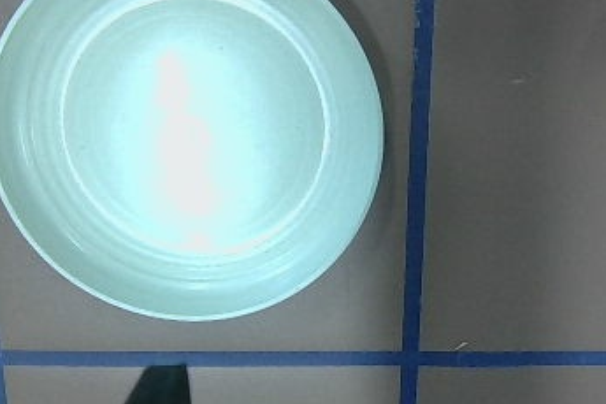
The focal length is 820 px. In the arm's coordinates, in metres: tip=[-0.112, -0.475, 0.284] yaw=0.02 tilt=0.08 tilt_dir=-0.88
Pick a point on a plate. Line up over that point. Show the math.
Plate: pixel (181, 116)
Spot straight below the gripper: (383, 110)
Error right in the image ≈ -0.104 m
Error up in the image ≈ 0.001 m
Image right, in the arm's axes = (cos(yaw), sin(yaw)) = (cos(0.02), sin(0.02)) = (1.000, 0.020)
Image up, in the arm's axes = (-sin(yaw), cos(yaw)) = (-0.020, 1.000)
Move = error right · image right + error up · image up = -0.104 · (1.000, 0.020) + 0.001 · (-0.020, 1.000) = (-0.104, -0.001) m
New position = tip + move = (-0.112, -0.475) + (-0.104, -0.001) = (-0.216, -0.476) m
Distance to move = √((-0.104)² + (-0.001)²) = 0.104 m
Lined up before moving (within 0.02 m)? 0.104 ≥ 0.02, so no
